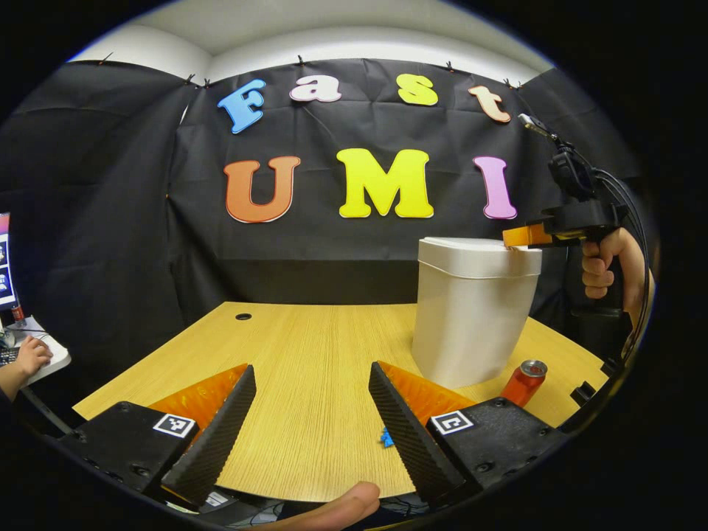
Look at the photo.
Estimate depth: the white plastic desktop garbage bin at (x=468, y=313). (Unit: cm) Round it.
Around 31cm

For this image, determine the depth of the spot at pixel (x=167, y=305). (Unit: cm) Round it.
Around 65cm

the depth at the spot at pixel (x=386, y=138)? (Unit: cm) Round it.
Around 75cm

Please determine how far apart the light wooden table at (x=303, y=353) and the spot at pixel (x=467, y=327) are. (Unit: cm) Round it.
Around 33cm

How far is the light wooden table at (x=303, y=353) from me, looking through this camera? (Unit: cm) Round it.
Around 46cm

The spot at pixel (x=127, y=361) is how far from the camera? (Unit: cm) Round it.
Around 45cm

What's the camera's distance to the spot at pixel (x=424, y=212)? (Unit: cm) Round it.
Around 78cm

